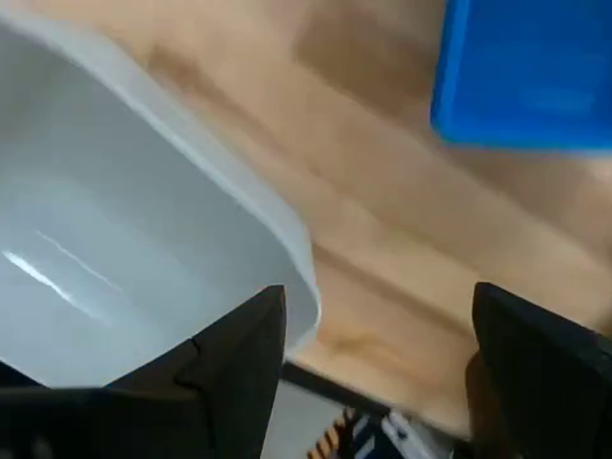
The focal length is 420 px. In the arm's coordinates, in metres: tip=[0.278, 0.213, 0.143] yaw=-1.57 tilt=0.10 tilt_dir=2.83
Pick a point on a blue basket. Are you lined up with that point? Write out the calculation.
Blue basket: at (570, 74)
Where the gripper would land: (370, 149)
Offset right in the image: about 0.110 m
Offset up in the image: about 0.042 m
Image right, in the arm's axes = (cos(yaw), sin(yaw)) = (cos(-1.57), sin(-1.57)) = (0.001, -1.000)
Image up, in the arm's axes = (-sin(yaw), cos(yaw)) = (1.000, 0.001)
Move = offset right * image right + offset up * image up = 0.110 * (0.001, -1.000) + 0.042 * (1.000, 0.001) = (0.042, -0.110) m
Goal = tip + move = (0.278, 0.213) + (0.042, -0.110) = (0.320, 0.103) m
Distance to move = sqrt(0.042^2 + (-0.110)^2) = 0.118 m
Lined up (within 0.02 m)? 0.118 >= 0.02, so no
